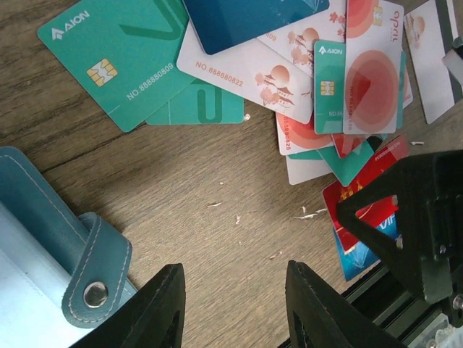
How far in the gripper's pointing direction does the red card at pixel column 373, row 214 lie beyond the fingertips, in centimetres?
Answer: 11 cm
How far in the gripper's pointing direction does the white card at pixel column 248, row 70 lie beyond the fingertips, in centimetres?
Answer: 9 cm
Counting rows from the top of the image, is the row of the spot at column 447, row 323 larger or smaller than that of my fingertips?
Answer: larger
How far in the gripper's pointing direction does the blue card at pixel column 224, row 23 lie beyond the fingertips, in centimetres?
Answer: 9 cm
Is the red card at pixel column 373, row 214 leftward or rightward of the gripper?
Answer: right
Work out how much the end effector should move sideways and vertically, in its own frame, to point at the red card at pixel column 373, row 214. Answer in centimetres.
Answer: right: 11 cm, then down: 5 cm
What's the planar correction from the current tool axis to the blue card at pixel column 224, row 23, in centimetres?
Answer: left: 1 cm, then up: 8 cm
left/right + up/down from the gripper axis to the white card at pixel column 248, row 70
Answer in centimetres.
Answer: right: 1 cm, then up: 6 cm
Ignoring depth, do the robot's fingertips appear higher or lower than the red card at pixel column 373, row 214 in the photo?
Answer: lower
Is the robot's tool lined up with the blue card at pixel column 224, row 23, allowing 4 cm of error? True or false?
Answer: false
